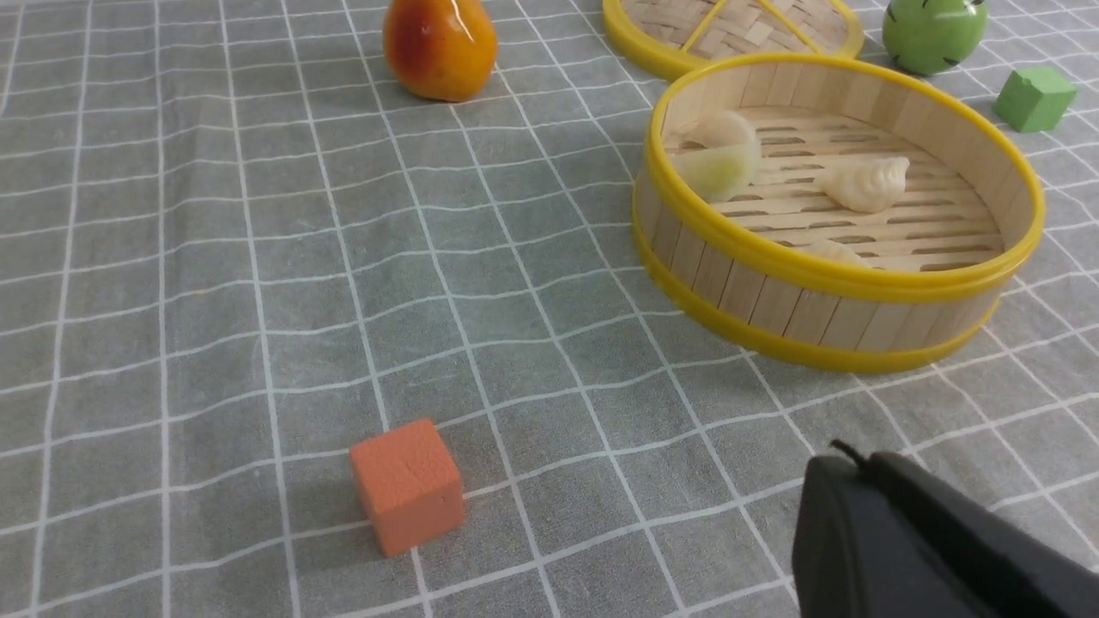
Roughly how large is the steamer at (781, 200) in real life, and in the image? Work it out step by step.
Actual span ≈ 20.1 cm
Edge pixels: (643, 167), (1026, 260)
Span in pixels = sqrt((1026 - 643)^2 + (260 - 167)^2) = 394 px
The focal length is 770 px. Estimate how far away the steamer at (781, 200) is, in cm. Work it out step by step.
Distance from the camera = focal length * actual span / span in pixels = 770 * 20.1 / 394 = 39.3 cm
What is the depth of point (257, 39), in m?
0.624
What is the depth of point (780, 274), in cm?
37.6
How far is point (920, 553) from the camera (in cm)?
9.0
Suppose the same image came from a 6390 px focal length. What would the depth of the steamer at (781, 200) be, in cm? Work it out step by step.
Distance from the camera = focal length * actual span / span in pixels = 6390 * 20.1 / 394 = 326.0 cm
